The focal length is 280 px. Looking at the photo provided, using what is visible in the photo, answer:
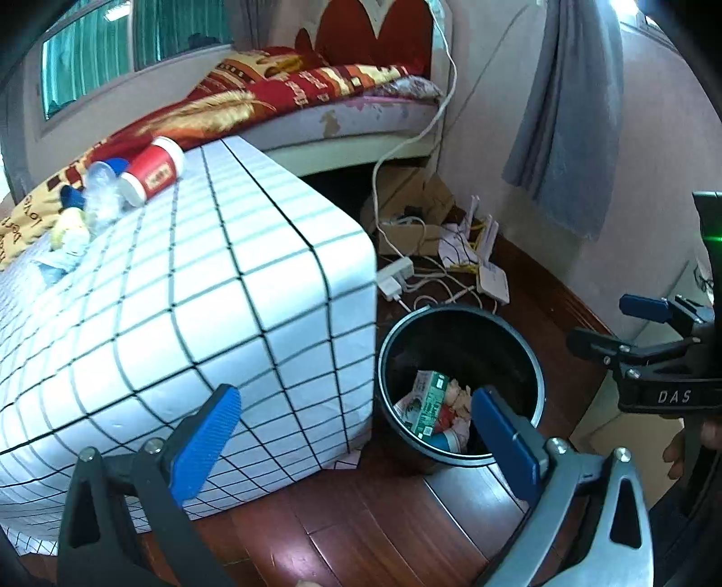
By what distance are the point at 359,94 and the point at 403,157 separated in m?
0.289

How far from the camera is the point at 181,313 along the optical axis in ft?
0.441

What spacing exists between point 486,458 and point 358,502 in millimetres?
282

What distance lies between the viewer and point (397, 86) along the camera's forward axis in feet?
2.066

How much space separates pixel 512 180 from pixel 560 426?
617 millimetres

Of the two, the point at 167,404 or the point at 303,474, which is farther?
the point at 303,474

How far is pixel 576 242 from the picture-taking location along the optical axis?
1.949 feet

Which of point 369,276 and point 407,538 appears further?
point 407,538

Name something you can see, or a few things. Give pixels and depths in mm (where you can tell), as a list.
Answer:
- checked tablecloth (217, 289): 144 mm
- clear plastic bottle (101, 192)
- red paper cup (153, 174): 239 mm
- black bin (535, 361): 327 mm
- red blanket (289, 100): 516 mm
- grey cloth (569, 118)

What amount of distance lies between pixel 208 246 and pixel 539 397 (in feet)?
1.327

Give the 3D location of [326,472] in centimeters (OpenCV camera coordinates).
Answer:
(-4.9, 30.3, 44.4)

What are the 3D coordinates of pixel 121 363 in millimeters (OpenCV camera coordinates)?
(-134, 32, 116)

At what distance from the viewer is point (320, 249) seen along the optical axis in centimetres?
16.5

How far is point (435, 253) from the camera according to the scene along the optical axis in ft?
2.785

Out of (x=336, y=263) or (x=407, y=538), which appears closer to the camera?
(x=336, y=263)

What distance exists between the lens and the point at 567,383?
549 millimetres

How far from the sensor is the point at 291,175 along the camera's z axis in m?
0.253

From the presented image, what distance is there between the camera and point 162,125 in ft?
1.333
